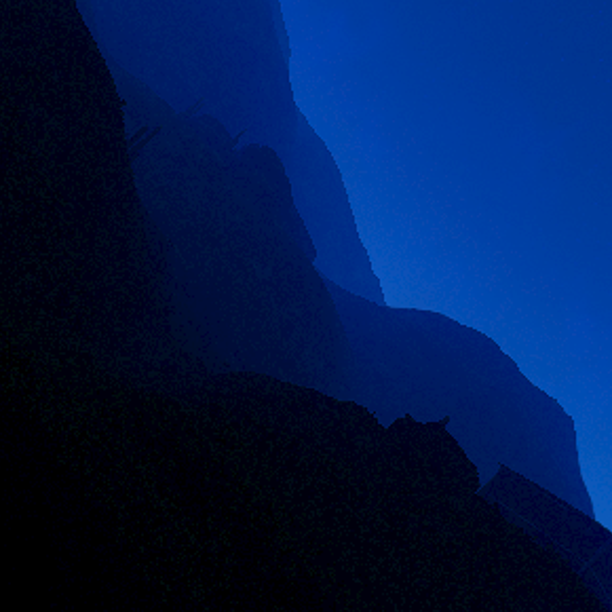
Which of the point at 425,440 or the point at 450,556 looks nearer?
the point at 450,556

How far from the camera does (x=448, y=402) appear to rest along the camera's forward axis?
80.5 metres

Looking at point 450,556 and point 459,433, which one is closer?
point 450,556

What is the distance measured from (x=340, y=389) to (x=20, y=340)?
169ft

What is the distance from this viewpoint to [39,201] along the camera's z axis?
24.7 meters

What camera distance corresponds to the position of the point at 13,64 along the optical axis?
24648mm

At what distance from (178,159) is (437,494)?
1737 inches

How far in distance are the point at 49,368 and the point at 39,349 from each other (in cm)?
156

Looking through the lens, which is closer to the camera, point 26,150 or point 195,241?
point 26,150

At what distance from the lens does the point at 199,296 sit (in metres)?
53.5

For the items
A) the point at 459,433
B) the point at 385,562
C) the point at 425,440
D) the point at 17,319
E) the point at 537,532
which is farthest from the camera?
the point at 459,433

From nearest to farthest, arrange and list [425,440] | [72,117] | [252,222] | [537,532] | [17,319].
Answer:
[17,319], [72,117], [425,440], [537,532], [252,222]

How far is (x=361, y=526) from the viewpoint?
74.2ft

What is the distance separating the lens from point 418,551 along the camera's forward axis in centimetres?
2295

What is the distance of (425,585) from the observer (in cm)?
2192

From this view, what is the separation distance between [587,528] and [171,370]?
25528 mm

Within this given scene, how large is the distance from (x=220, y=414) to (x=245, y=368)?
88.7 ft

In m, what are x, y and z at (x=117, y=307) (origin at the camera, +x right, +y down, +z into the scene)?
(-8.61, 0.05, 29.63)

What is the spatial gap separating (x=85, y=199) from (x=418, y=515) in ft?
59.3

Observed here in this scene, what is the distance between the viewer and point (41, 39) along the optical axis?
26.2 metres

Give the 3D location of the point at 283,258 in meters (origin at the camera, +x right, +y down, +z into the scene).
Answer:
(-2.39, -4.50, 63.90)

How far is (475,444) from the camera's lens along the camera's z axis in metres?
76.9

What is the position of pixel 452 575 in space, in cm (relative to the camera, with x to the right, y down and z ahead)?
(461, 875, 2305)
